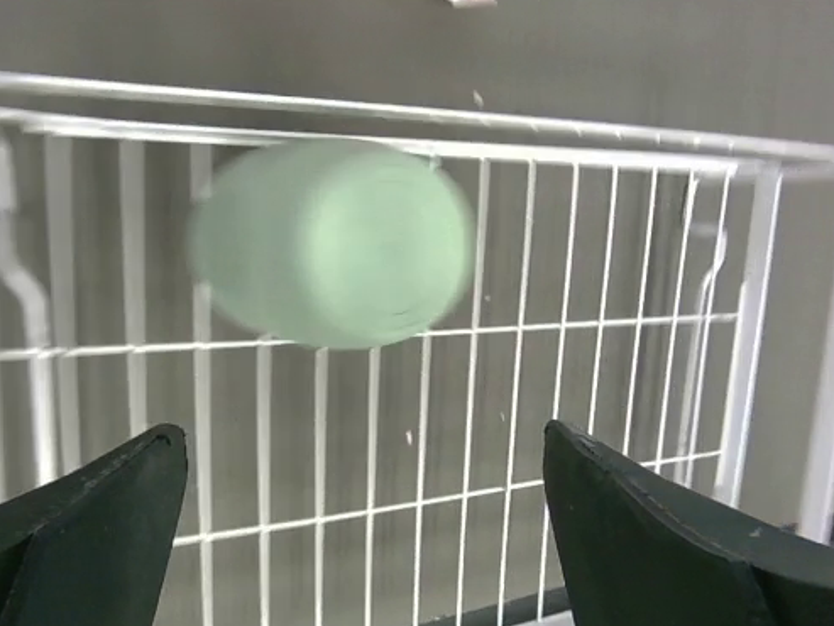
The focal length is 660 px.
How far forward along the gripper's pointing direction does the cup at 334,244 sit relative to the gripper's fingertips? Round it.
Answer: Approx. 2 inches.
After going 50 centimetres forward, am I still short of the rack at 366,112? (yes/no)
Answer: No
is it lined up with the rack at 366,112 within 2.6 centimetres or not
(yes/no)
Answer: No
